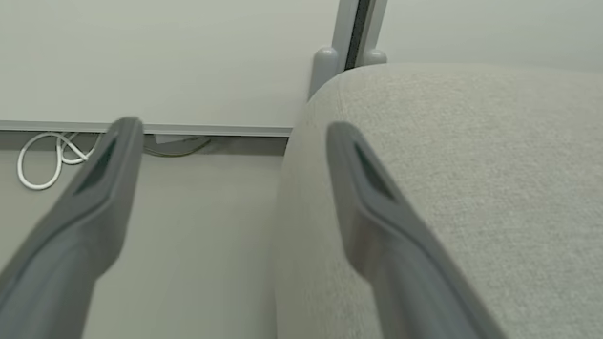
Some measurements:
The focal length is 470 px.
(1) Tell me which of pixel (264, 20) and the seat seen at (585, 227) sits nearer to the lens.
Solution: The seat seen at (585, 227)
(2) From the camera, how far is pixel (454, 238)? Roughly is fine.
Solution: 29 cm
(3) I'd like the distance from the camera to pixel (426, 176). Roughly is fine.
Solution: 34 cm
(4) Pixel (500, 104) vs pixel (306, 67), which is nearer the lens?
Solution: Pixel (500, 104)
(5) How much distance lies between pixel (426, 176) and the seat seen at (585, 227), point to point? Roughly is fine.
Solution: 9 cm
